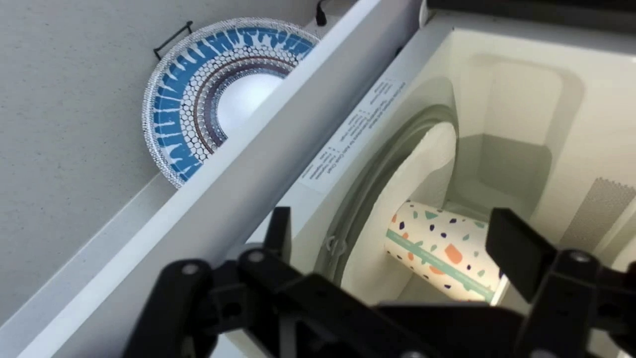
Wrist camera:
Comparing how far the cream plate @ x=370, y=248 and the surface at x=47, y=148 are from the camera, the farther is the surface at x=47, y=148.
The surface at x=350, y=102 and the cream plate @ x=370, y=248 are 5.3 inches apart.
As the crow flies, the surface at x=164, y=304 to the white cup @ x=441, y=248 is 10.9 inches.
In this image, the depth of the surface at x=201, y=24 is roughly 28.9 inches.
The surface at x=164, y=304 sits 3.7 inches from the camera.
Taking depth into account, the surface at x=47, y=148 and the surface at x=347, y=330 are 27.7 inches apart.
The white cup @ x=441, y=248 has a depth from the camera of 12.8 inches.
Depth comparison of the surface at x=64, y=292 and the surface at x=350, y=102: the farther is the surface at x=64, y=292.
